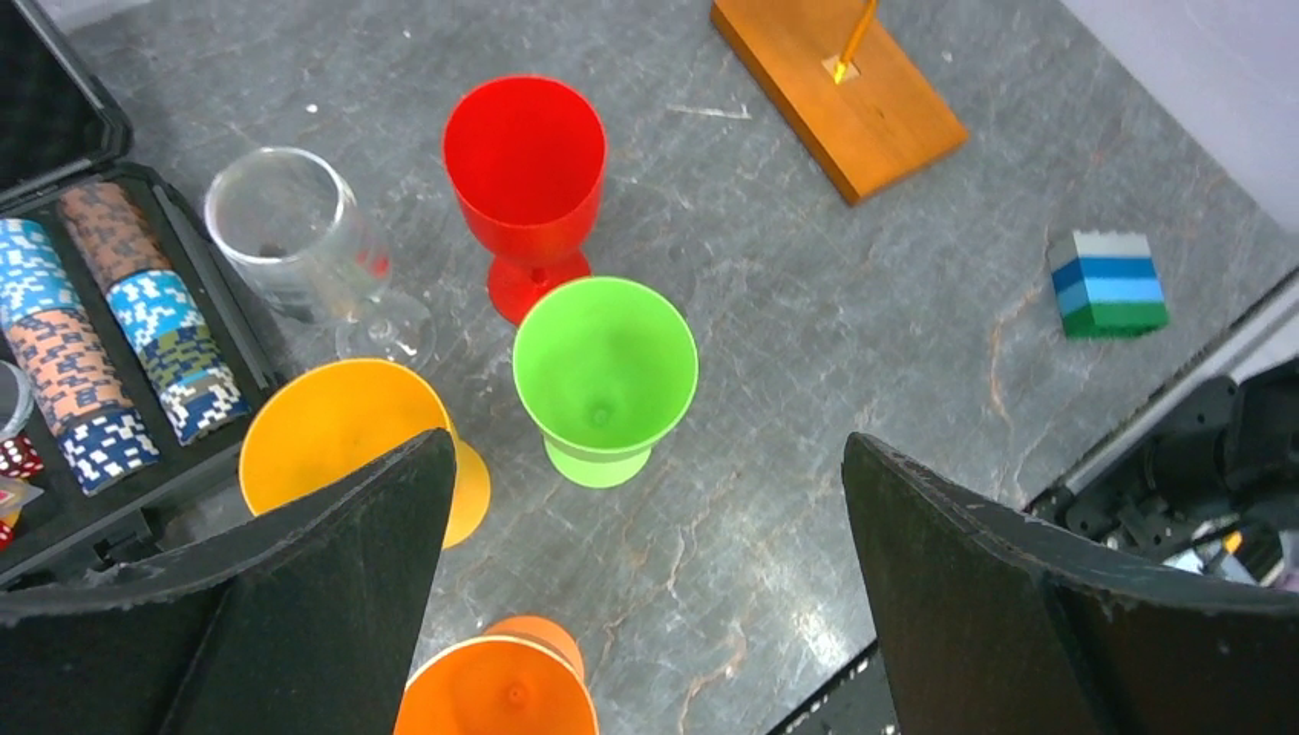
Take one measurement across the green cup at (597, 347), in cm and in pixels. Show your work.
Physical size: about 8.9 cm
Edges: (566, 283), (649, 454)
Size in pixels = sqrt((649 - 566)^2 + (454 - 283)^2) = 190 px
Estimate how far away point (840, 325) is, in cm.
50.0
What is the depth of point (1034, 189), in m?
0.56
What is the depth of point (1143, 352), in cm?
52.5
